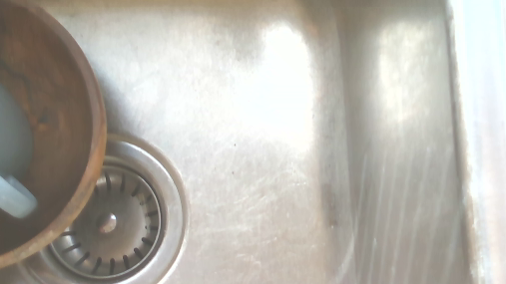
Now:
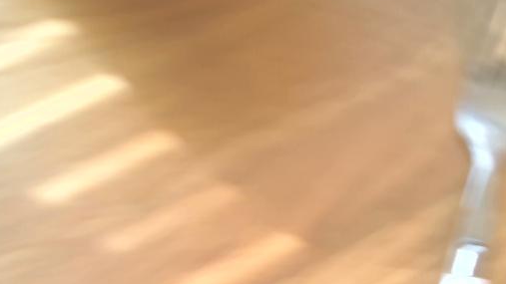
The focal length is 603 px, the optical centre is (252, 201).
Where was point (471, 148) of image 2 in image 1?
out of view
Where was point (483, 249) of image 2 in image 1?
out of view
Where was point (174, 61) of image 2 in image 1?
out of view
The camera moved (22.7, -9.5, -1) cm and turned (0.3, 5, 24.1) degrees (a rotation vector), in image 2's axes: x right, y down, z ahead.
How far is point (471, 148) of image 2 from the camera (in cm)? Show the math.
Same point in image 1: out of view, so can't triangulate
Estimated depth: about 23.6 cm
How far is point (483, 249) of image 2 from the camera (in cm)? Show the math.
Same point in image 1: out of view, so can't triangulate
Estimated depth: about 23.2 cm
